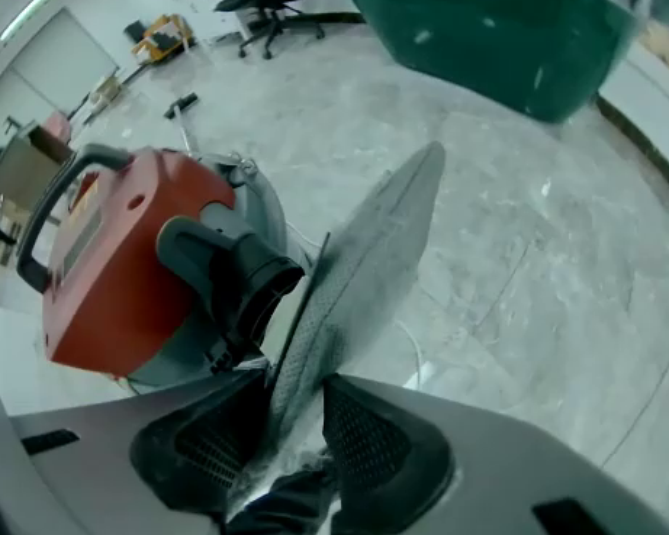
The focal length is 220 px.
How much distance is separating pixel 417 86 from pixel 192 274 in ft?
3.488

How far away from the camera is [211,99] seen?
1010 millimetres

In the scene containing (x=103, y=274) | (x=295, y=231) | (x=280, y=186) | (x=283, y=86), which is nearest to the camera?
(x=103, y=274)

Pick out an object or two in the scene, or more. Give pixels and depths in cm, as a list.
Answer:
- black port (227, 266): 11.5 cm

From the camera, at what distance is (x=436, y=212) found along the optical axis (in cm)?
54.9

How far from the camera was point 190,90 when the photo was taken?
117.1 centimetres

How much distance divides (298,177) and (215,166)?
19.38 inches

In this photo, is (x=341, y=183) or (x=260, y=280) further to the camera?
(x=341, y=183)

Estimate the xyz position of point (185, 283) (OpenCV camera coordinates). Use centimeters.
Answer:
(-8.9, 1.0, 11.2)

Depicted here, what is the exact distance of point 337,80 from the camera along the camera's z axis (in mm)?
833

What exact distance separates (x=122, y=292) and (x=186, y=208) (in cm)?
6.3

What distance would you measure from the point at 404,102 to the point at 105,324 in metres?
0.990

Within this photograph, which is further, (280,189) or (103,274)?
(280,189)

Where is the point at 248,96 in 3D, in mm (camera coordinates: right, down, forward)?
(-408, -903, 919)

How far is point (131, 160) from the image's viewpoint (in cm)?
11.6

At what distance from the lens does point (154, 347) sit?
11.0 centimetres

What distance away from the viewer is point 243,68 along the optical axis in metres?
1.104

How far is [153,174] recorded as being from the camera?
0.102 meters
